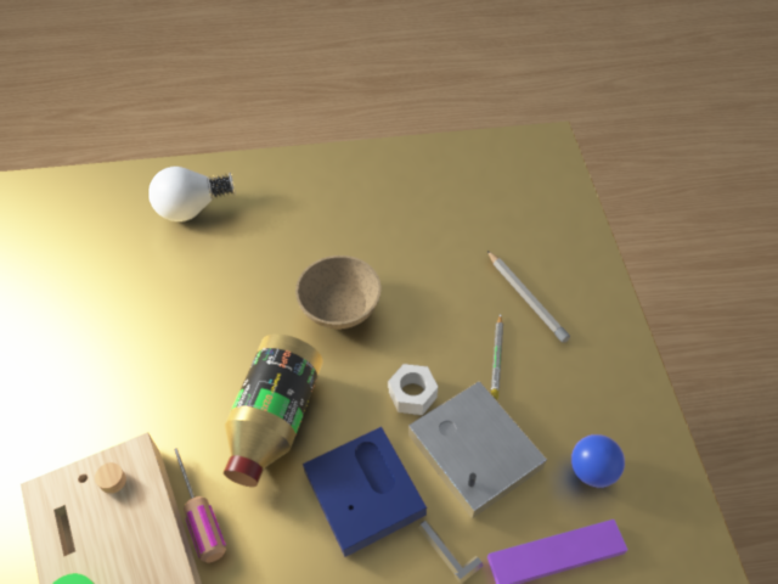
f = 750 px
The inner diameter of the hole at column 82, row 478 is 0.3 inches.
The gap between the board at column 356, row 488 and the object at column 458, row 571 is 0.2 inches.
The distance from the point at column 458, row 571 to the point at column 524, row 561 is 2.1 inches.
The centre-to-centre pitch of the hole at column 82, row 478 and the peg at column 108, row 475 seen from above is 1.0 inches.
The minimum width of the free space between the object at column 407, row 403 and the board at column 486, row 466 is 0.3 inches.
